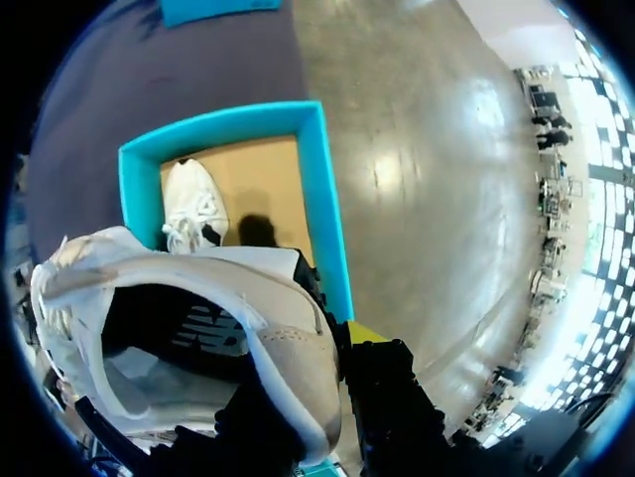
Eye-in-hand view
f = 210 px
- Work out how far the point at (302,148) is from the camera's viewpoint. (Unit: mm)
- 352mm
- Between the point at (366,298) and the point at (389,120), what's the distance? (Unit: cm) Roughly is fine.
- 137cm
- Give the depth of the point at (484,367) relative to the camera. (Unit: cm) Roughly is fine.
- 371cm
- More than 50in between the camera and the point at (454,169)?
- Yes
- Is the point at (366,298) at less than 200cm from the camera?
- Yes
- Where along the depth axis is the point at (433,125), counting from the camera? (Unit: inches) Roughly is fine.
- 60in
